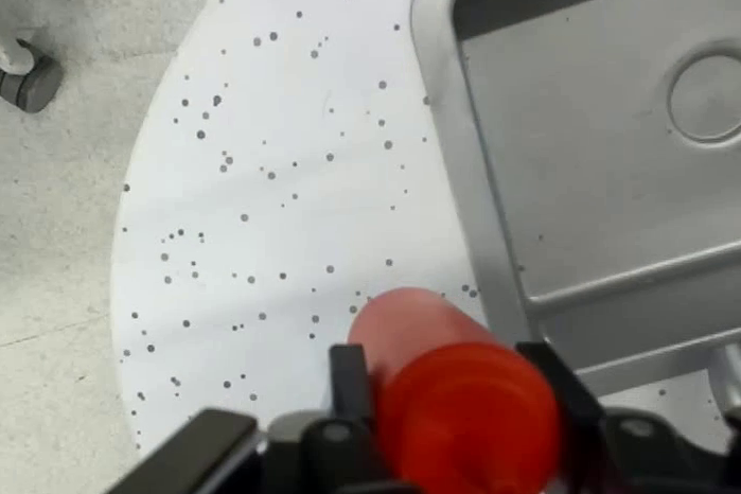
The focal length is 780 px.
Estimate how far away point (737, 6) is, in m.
0.332
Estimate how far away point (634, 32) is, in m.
0.337
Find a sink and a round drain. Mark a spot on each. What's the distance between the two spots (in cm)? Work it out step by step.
Sink: pixel (593, 170), depth ~ 35.2 cm
Round drain: pixel (713, 96), depth ~ 34.1 cm
Difference across the image ~ 5.8 cm
Depth difference = 35.2 - 34.1 = 1.1 cm
Straight-line distance = sqrt(difference across the image**2 + depth difference**2) = sqrt(5.8**2 + 1.1**2) = 5.9 cm
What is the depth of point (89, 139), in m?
0.844
